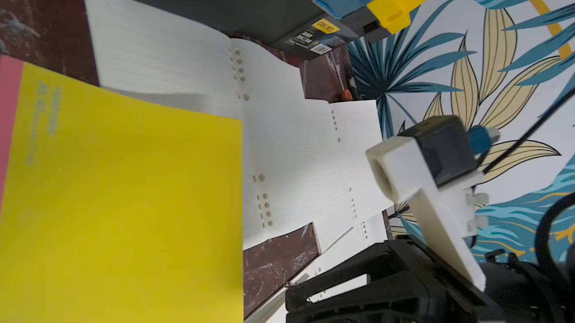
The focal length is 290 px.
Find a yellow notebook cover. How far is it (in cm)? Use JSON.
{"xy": [102, 167], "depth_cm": 18.2}
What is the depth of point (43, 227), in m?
0.16
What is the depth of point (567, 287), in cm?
16.5
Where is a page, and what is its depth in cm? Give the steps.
Pixel: (355, 114)
Opposite edges: (352, 101), (371, 216)
Span in pixels = √((371 − 352)² + (216 − 101)²) = 117 px
Real span ≈ 21.5 cm
Depth = focal length × real span / span in pixels = 290 × 21.5 / 117 = 53.3 cm
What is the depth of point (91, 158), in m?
0.18
